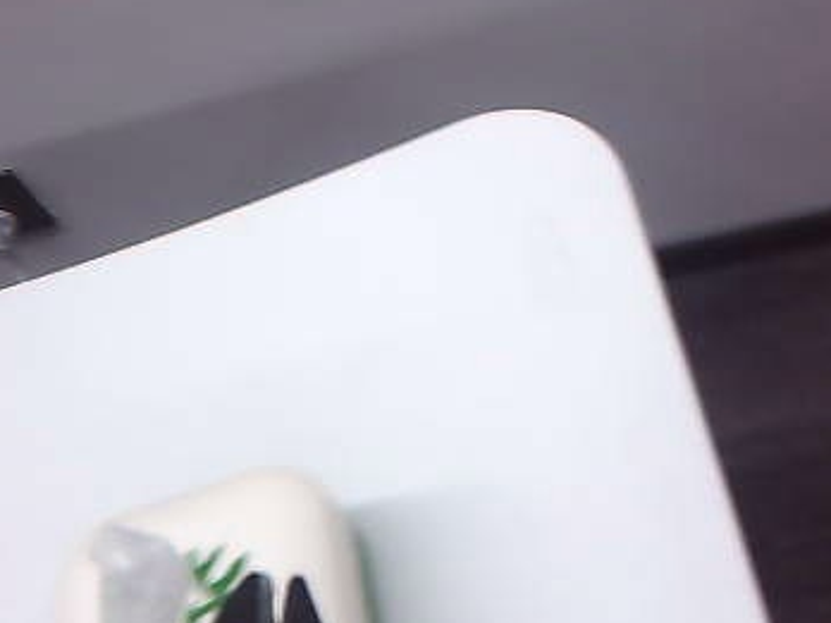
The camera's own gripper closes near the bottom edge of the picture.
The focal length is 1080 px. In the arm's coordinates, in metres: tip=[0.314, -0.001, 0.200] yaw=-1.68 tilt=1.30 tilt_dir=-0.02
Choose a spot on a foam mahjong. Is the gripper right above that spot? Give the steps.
Foam mahjong: pixel (299, 550)
Spot straight below the gripper: below the picture
Gap right in the picture ≈ -0.074 m
Gap up in the picture ≈ 0.090 m
Picture right, in the arm's axes = (cos(yaw), sin(yaw)) = (cos(-1.68), sin(-1.68)) = (-0.109, -0.994)
Picture up, in the arm's axes = (-sin(yaw), cos(yaw)) = (0.994, -0.109)
Move = gap right * picture right + gap up * picture up = -0.074 * (-0.109, -0.994) + 0.090 * (0.994, -0.109) = (0.098, 0.064) m
Target = tip + move = (0.314, -0.001) + (0.098, 0.064) = (0.412, 0.063) m
Length of the move = sqrt(0.098^2 + 0.064^2) = 0.117 m
Lined up (within 0.02 m)? 0.117 >= 0.02, so no
